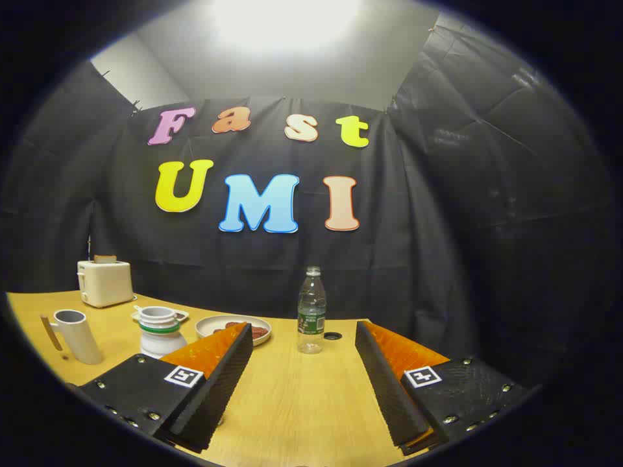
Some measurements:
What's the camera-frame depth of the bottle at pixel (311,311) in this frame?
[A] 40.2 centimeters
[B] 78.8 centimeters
[A] 40.2 centimeters
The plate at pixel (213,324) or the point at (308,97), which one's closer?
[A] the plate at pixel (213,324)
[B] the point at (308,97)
[A] the plate at pixel (213,324)
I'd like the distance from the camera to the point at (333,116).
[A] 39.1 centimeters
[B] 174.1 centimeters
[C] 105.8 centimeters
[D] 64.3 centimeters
[C] 105.8 centimeters
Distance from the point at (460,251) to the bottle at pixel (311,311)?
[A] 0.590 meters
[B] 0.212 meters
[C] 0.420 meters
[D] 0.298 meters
[A] 0.590 meters
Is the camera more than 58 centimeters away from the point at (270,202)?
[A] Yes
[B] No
[A] Yes
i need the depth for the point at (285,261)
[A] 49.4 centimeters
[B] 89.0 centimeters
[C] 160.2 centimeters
[B] 89.0 centimeters
